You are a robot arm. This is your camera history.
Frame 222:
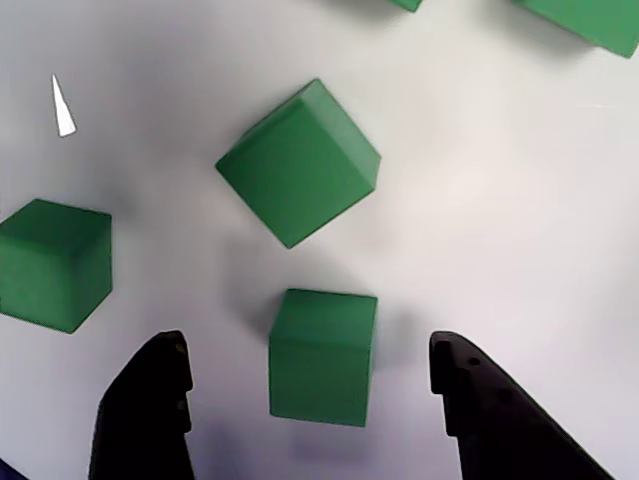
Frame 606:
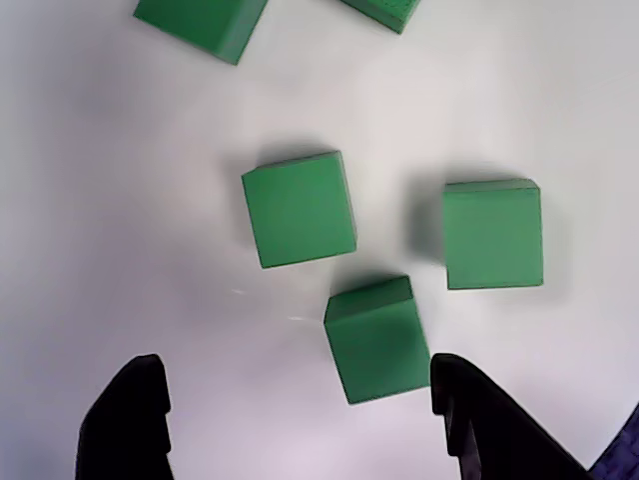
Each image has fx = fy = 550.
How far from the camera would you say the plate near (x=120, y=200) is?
13.0 cm
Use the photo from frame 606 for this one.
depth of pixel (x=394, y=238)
13.5 cm
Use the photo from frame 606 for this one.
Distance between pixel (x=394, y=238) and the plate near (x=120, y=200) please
7.1 cm
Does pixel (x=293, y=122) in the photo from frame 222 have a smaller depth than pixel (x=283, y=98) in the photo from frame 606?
yep
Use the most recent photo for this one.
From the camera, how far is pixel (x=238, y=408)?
14.5 cm
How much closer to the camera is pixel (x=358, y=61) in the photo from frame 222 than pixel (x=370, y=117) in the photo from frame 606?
2.9 cm
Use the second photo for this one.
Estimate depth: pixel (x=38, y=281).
13.3 cm
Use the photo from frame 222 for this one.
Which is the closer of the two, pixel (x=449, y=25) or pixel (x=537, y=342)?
pixel (x=449, y=25)
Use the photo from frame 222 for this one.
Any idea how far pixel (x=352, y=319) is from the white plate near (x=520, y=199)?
4.2 cm
